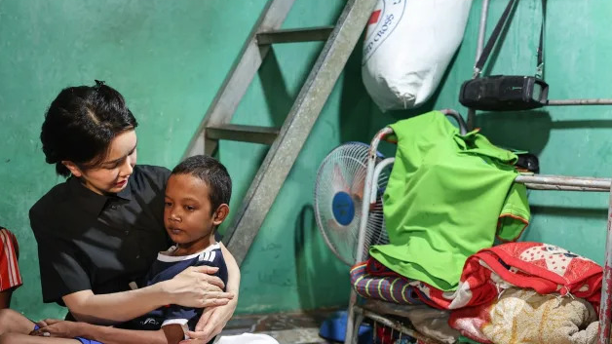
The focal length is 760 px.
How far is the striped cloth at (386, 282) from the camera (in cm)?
294.3
